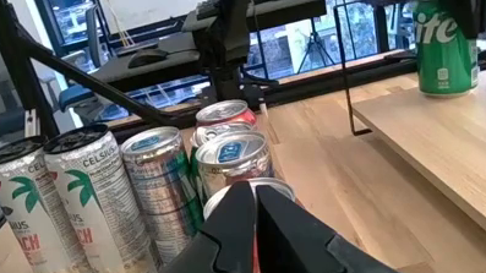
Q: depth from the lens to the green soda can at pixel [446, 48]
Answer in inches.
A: Roughly 18.2 in.
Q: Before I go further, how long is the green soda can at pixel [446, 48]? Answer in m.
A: I'd put the green soda can at pixel [446, 48] at 0.104 m.
